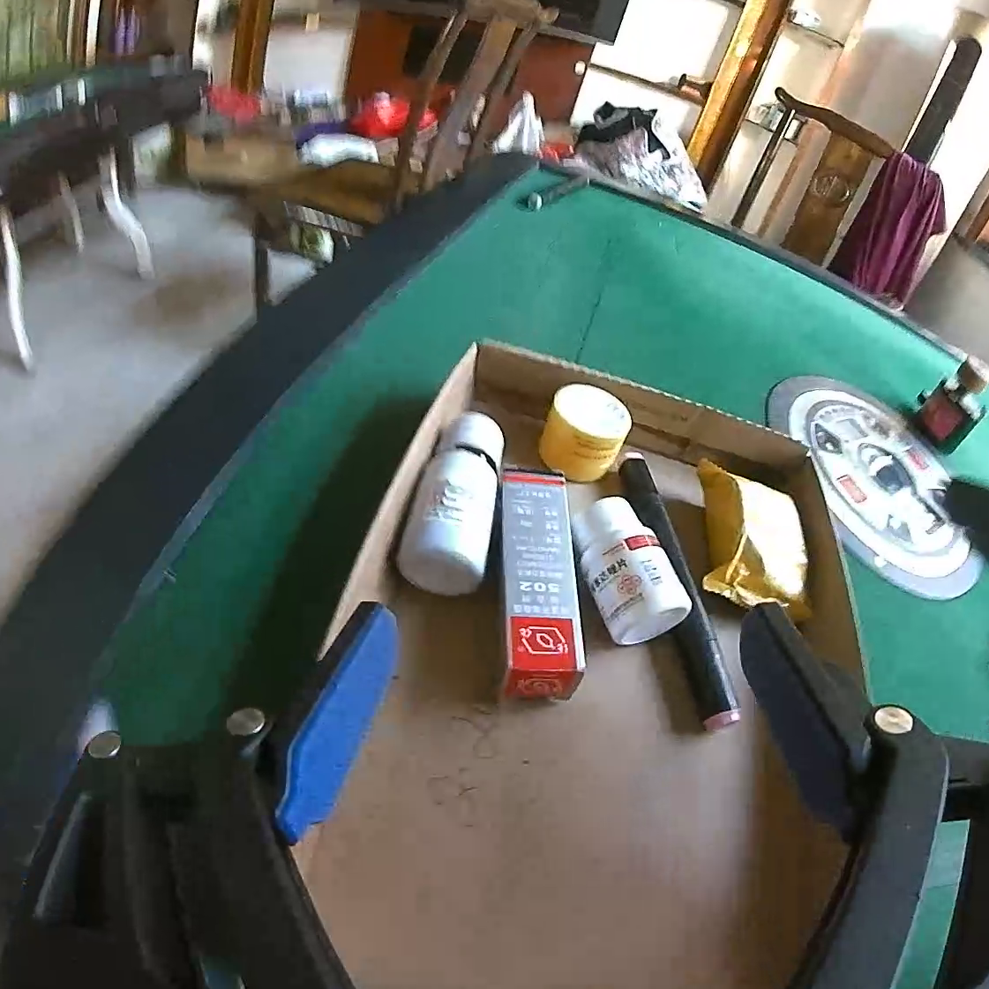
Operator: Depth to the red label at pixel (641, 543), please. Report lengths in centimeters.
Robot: 21.1
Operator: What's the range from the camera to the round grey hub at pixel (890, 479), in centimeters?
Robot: 37.7
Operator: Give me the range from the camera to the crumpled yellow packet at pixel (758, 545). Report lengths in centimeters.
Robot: 24.1
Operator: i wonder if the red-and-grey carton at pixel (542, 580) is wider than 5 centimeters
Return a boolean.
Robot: False
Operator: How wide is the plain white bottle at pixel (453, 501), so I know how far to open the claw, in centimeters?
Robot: 3.3
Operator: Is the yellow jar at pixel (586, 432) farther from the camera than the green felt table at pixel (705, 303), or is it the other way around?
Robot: green felt table
